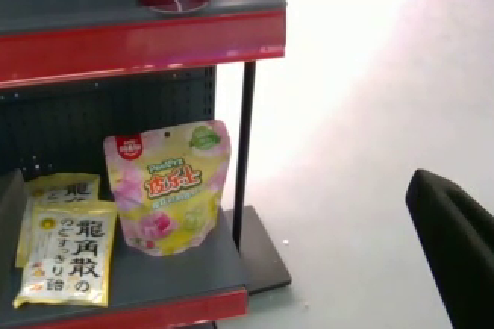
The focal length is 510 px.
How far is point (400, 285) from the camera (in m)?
1.52
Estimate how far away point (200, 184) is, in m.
0.74
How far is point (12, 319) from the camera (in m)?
0.71
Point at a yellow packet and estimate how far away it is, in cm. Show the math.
Location: (71, 250)
Edges: (29, 251), (109, 259)
Size in the image = √((109 - 29)² + (259 - 251)²) = 80 px
Actual size ≈ 12.2 cm
Distance from the camera = focal length · actual size / size in the image = 510 · 12.2 / 80 = 77.8 cm
